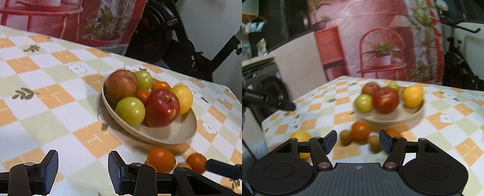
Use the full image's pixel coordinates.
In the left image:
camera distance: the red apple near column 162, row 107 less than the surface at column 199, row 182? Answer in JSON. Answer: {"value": false}
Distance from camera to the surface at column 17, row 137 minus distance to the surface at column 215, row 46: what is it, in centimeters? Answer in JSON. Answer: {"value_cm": -117.9}
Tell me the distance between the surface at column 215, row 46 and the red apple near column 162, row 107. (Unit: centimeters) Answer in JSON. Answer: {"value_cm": 134.1}
